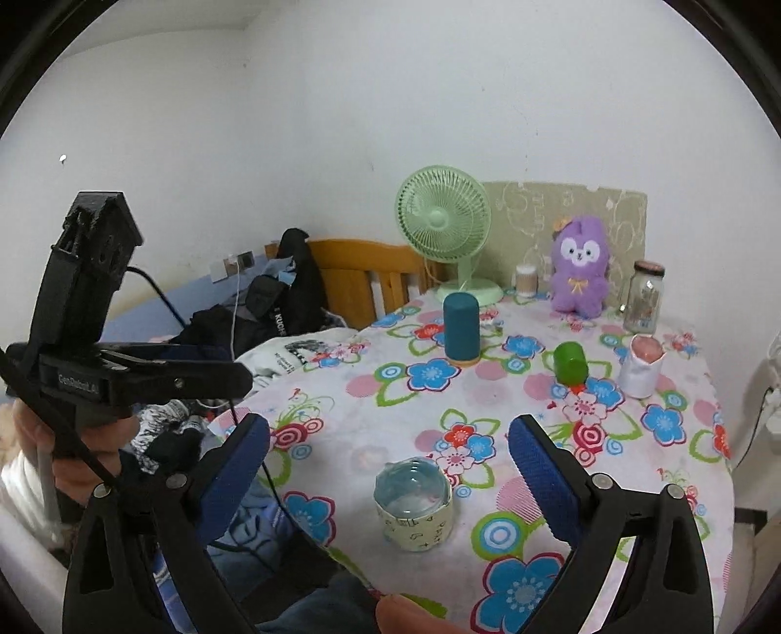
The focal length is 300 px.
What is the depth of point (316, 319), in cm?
117.8
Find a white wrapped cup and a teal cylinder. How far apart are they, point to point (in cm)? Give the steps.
White wrapped cup: pixel (642, 366), depth ≈ 29.4 cm
Teal cylinder: pixel (462, 329), depth ≈ 44.9 cm
Offset in the image plane ≈ 23.3 cm
Depth offset = 44.9 − 29.4 = 15.5 cm
Distance = √(offset in the image plane² + depth offset²) = √(23.3² + 15.5²) = 28.0 cm
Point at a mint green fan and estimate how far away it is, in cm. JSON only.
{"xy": [443, 220], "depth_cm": 57.6}
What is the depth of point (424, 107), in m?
0.661
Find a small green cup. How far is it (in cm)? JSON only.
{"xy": [570, 364], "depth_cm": 36.5}
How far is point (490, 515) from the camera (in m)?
0.237
